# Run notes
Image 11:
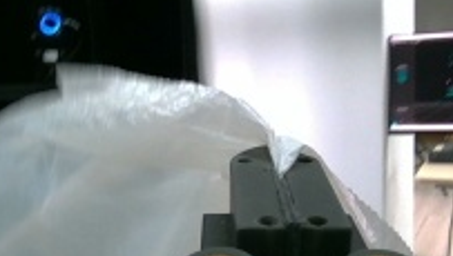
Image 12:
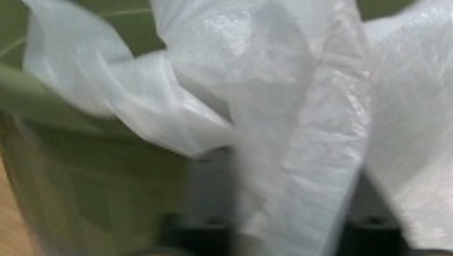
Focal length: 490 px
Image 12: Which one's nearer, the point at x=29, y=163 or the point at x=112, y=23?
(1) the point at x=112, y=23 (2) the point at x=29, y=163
2
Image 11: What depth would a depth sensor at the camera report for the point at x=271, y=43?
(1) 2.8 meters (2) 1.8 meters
2
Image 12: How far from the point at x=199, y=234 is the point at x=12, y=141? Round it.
0.1 meters
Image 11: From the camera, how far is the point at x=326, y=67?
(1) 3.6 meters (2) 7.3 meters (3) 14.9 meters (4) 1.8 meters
4
